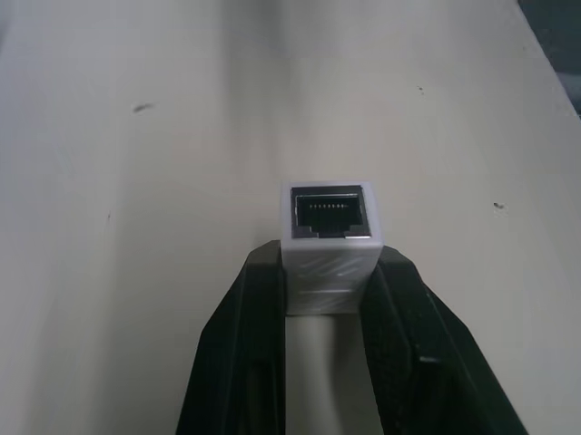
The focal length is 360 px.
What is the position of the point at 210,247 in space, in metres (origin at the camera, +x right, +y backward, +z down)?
(-0.023, -0.103, 0.008)

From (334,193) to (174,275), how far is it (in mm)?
51

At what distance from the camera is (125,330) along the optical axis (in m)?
0.091

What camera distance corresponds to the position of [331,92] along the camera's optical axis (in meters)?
0.132

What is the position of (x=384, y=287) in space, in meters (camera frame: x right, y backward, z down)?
(0.019, -0.073, 0.014)

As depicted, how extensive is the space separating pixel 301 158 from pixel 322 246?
0.052 meters

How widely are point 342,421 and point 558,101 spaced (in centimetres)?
13.7

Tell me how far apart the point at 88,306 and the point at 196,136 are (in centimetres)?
6.2

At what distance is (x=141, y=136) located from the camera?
121 mm

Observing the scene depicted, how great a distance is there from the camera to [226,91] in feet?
0.429

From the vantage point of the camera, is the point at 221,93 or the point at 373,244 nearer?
the point at 373,244

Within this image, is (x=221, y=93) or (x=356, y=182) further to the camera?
(x=221, y=93)

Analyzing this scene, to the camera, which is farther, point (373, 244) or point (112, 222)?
point (112, 222)

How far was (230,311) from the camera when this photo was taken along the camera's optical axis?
6.7 centimetres

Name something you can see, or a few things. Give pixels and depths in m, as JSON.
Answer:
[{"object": "white coupler", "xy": [328, 235], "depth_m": 0.075}]

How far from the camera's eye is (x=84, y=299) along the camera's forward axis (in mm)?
95

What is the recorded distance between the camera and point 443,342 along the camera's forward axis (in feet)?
0.201

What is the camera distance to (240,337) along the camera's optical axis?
62mm
